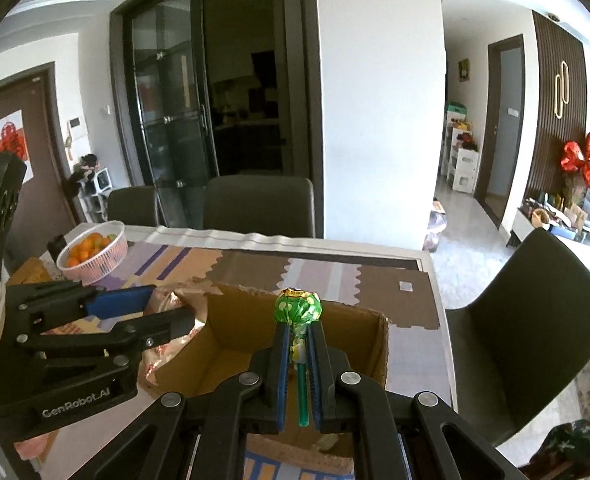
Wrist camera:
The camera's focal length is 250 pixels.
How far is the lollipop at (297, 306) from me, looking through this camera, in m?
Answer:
Roughly 0.117 meters.
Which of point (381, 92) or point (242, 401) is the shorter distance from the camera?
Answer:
Point (242, 401).
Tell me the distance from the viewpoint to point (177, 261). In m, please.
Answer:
Roughly 0.590 meters.
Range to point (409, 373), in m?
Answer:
Roughly 0.308 meters.
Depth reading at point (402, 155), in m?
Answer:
Roughly 1.138 meters.
